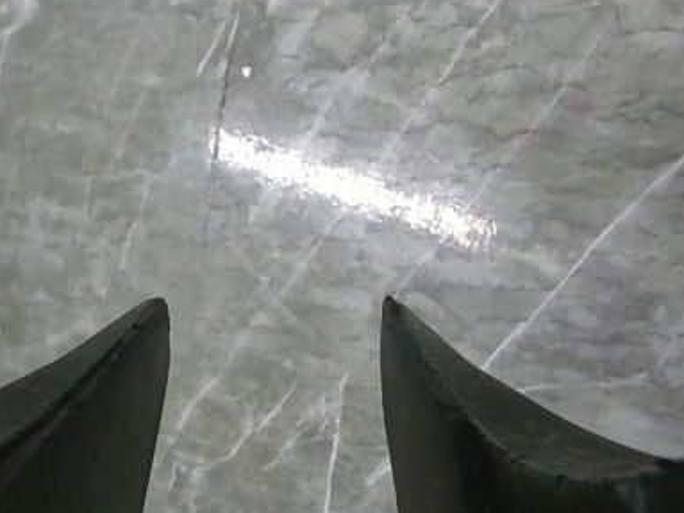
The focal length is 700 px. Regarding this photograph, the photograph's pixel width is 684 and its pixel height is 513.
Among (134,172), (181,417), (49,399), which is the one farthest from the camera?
(181,417)

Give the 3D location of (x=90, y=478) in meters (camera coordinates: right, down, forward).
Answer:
(-0.034, 0.030, 0.094)

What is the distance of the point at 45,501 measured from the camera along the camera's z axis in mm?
78

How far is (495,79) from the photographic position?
23.1 centimetres

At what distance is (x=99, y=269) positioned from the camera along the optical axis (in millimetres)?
331

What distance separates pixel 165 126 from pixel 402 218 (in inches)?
4.37

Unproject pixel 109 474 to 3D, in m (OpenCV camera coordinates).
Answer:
(-0.035, 0.033, 0.104)

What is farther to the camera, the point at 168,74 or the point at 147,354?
the point at 168,74

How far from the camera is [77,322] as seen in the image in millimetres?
347

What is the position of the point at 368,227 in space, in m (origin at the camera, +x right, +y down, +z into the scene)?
(0.010, -0.011, 0.264)

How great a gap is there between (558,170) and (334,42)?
0.09m

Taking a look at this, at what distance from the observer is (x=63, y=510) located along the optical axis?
0.275ft

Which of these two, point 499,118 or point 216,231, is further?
point 216,231

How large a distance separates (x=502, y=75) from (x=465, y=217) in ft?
0.16

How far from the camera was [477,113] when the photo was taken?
0.775ft

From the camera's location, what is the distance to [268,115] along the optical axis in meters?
0.27

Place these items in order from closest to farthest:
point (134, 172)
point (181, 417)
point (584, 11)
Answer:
point (584, 11)
point (134, 172)
point (181, 417)

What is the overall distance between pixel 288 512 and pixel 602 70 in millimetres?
224

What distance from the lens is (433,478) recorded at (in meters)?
0.09

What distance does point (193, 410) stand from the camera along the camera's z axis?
327mm

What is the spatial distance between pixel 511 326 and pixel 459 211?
4.4 centimetres

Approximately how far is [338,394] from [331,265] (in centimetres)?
5.5
